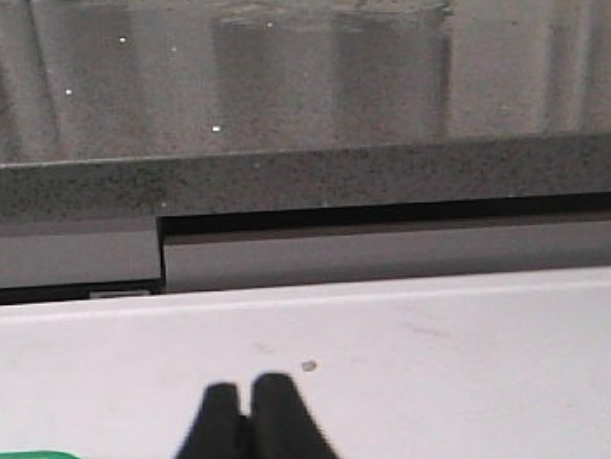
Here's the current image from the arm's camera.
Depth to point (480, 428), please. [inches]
It's roughly 17.1 in from the lens.

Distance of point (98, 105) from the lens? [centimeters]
The camera is 62.2 cm from point (98, 105).

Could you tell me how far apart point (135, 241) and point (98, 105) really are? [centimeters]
Best guess: 13.0 cm.

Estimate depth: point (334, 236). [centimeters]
It's 56.3 cm away.

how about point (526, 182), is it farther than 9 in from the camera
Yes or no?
Yes

